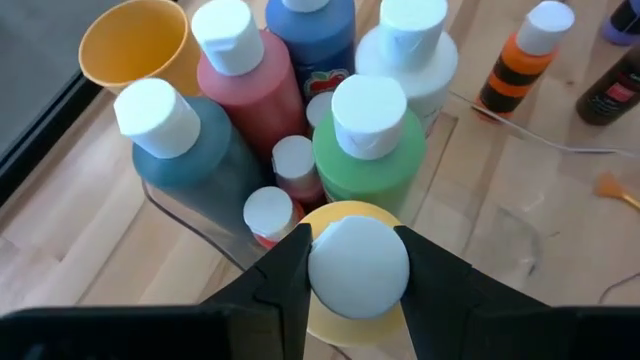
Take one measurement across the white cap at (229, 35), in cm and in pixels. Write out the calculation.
True span ≈ 2.4 cm
Edge pixels: (202, 47), (255, 26)
Span in pixels = √((255 - 202)² + (47 - 26)²) = 57 px
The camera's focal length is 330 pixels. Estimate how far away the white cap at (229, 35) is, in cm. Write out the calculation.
Depth = focal length · true span / span in pixels = 330 · 2.4 / 57 = 13.9 cm
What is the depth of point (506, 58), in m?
0.237
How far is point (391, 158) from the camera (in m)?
0.131
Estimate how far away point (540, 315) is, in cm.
4.3
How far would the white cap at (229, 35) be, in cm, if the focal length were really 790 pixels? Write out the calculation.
Depth = focal length · true span / span in pixels = 790 · 2.4 / 57 = 33.3 cm
